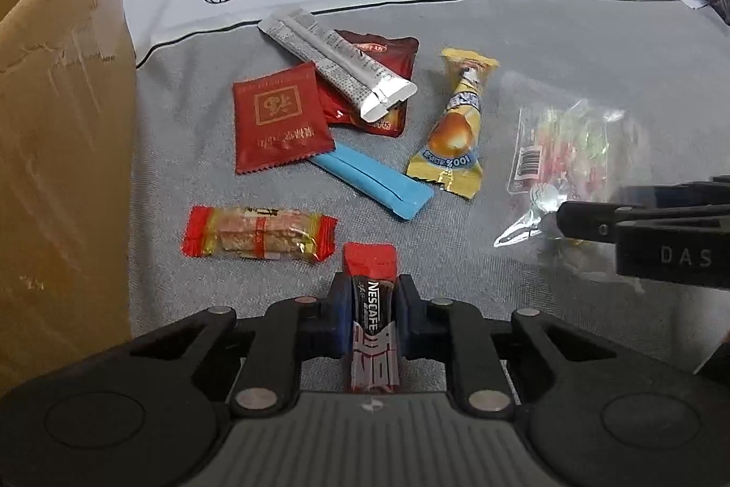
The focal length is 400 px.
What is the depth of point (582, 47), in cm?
34.7
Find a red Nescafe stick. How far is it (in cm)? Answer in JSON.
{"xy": [373, 312], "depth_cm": 13.9}
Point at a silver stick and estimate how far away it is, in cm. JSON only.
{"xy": [341, 61], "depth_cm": 25.5}
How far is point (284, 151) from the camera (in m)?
0.214
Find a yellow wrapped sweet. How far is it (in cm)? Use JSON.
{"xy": [455, 130], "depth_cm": 21.0}
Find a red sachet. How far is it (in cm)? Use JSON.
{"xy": [278, 124], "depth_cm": 22.3}
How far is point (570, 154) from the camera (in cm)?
23.4
